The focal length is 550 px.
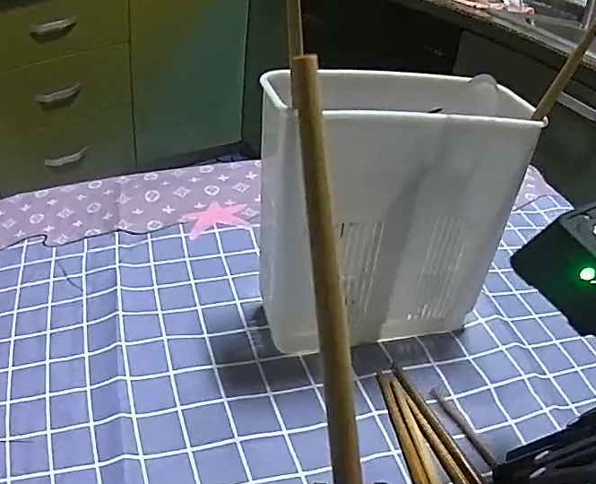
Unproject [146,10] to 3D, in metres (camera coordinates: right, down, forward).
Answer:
(-0.460, -0.722, 1.539)

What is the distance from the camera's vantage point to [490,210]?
0.969ft

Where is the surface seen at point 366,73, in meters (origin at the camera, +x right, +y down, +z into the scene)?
(0.035, -0.095, 0.295)

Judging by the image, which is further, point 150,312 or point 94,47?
point 94,47

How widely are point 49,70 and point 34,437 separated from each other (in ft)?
4.871

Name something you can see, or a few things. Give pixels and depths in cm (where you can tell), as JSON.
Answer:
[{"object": "white slotted utensil holder", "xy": [398, 210], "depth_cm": 28.1}, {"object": "light wooden chopstick", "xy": [331, 317]}, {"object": "blue checked cloth", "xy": [102, 407], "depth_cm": 29.0}]

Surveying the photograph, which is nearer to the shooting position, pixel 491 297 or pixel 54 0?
pixel 491 297

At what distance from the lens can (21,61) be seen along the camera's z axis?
1410 millimetres

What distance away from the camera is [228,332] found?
13.53 inches

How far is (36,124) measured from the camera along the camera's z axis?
1.546 m

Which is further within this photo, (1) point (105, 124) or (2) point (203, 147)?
(2) point (203, 147)

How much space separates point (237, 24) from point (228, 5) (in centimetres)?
7.8

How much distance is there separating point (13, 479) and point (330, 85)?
10.58 inches

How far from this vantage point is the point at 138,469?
0.258 m

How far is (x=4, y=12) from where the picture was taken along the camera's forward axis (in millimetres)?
1297

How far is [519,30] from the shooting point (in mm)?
926

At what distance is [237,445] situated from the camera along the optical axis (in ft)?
0.904

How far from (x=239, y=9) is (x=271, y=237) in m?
1.613
